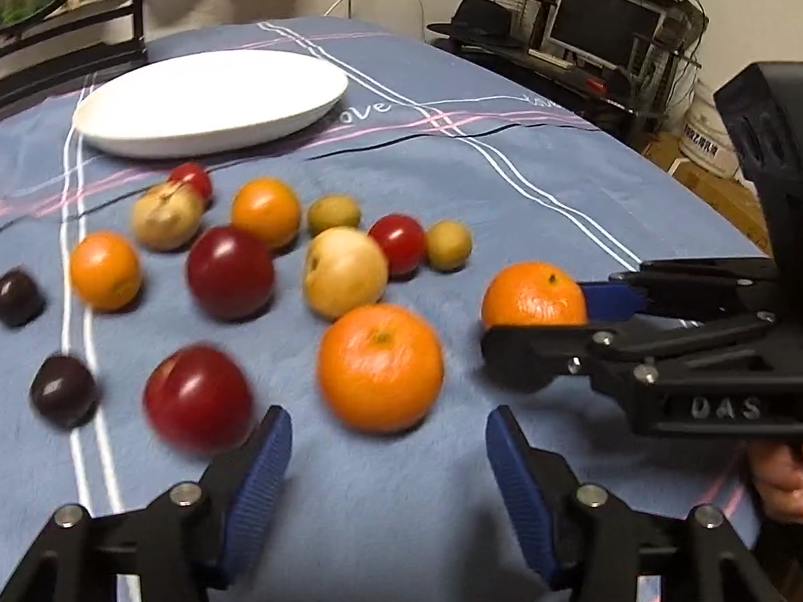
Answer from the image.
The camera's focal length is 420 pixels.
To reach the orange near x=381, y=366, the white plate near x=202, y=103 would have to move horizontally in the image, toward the right.
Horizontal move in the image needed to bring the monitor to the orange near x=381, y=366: left.
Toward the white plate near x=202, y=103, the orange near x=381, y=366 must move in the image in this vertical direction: up.
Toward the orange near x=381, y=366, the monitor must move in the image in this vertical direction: down.
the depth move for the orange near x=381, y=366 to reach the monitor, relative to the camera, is farther
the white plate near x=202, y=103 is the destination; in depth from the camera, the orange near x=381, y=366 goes farther
